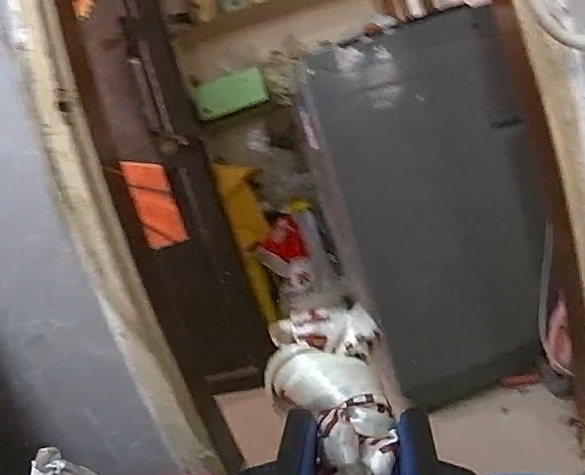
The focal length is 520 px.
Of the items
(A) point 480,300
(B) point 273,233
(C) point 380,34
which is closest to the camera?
(C) point 380,34

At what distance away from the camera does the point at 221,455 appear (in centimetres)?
80.8

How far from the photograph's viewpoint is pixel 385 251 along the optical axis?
1.04 metres

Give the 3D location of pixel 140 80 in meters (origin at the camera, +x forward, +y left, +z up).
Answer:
(1.454, 0.456, 0.474)

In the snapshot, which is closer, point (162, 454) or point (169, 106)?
point (162, 454)

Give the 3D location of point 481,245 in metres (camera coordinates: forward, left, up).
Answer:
(1.042, -0.397, -0.011)

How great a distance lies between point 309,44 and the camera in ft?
6.15

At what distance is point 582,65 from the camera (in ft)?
2.01

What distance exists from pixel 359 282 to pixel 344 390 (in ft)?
3.62

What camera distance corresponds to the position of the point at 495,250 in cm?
104.4

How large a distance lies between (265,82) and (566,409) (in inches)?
54.63

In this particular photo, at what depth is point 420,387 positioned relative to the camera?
1.10m

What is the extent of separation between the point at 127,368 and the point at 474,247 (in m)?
0.72

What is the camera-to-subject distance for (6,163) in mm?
678

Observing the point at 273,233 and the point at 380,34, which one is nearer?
the point at 380,34

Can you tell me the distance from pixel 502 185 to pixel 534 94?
13.77 inches

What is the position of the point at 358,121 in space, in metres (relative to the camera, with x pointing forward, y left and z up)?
(1.003, -0.126, 0.231)

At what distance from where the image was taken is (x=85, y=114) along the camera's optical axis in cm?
73.2

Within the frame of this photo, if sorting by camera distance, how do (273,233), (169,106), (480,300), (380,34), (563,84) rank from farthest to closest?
1. (273,233)
2. (169,106)
3. (480,300)
4. (380,34)
5. (563,84)

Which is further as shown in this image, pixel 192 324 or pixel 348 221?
pixel 192 324

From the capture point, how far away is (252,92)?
1732mm

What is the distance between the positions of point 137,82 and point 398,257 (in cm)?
94.4

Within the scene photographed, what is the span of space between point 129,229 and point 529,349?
89.6 centimetres
